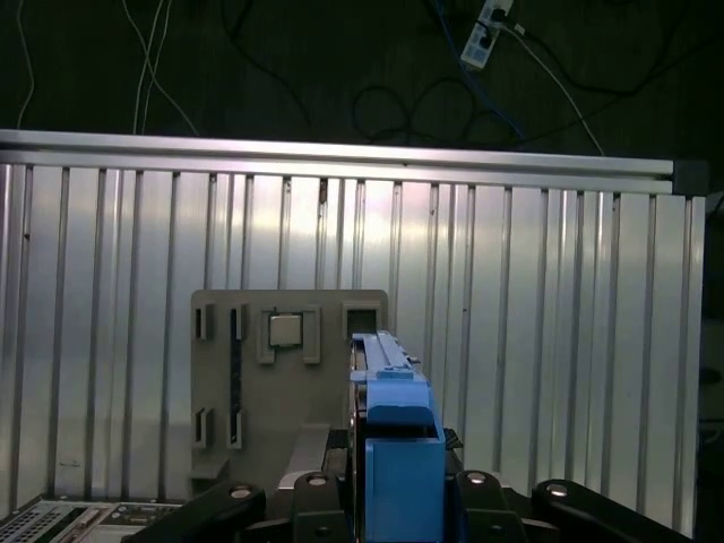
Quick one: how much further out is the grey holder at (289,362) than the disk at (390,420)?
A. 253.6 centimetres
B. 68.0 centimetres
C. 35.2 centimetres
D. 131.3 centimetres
C
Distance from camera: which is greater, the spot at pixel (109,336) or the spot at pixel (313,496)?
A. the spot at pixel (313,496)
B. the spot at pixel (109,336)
B
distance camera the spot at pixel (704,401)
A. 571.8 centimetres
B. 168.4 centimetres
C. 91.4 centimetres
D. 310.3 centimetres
C
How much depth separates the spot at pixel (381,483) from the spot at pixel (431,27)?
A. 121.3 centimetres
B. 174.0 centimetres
A
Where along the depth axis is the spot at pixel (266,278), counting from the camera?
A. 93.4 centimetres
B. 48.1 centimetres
B
